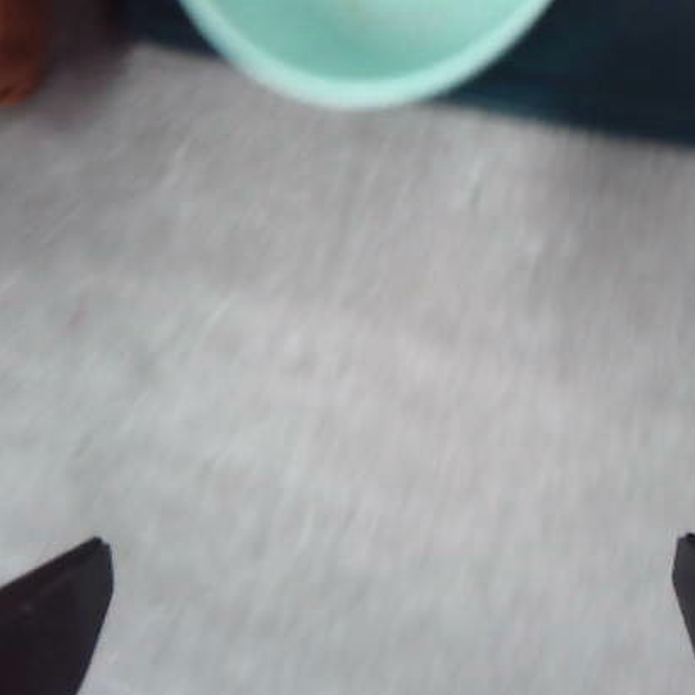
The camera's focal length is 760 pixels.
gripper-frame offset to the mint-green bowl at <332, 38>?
Left by 1.9 cm, up by 8.4 cm, forward by 15.6 cm
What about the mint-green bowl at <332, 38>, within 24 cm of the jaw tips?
Yes
